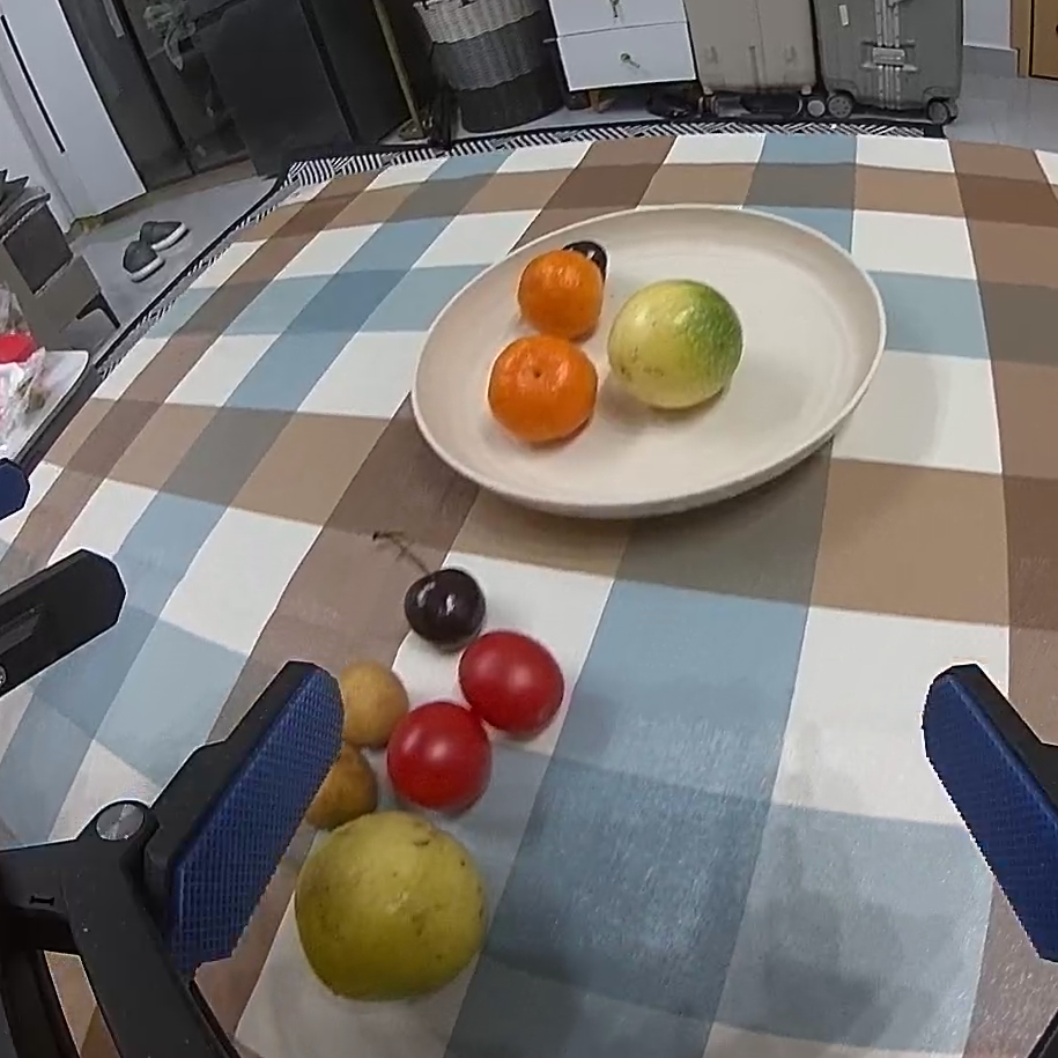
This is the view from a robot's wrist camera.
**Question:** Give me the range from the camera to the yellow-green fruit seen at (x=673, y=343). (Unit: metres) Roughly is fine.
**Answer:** Approximately 0.29 metres

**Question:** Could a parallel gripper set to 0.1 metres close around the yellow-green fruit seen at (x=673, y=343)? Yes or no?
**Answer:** Yes

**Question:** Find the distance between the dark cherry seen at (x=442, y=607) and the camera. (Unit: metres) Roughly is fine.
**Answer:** Approximately 0.26 metres

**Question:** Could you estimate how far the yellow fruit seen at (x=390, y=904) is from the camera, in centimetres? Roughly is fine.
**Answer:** Approximately 16 centimetres

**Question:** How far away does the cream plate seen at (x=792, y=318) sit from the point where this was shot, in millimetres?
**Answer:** Approximately 355 millimetres

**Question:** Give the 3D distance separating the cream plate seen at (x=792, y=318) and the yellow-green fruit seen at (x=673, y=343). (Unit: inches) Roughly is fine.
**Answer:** Approximately 4 inches

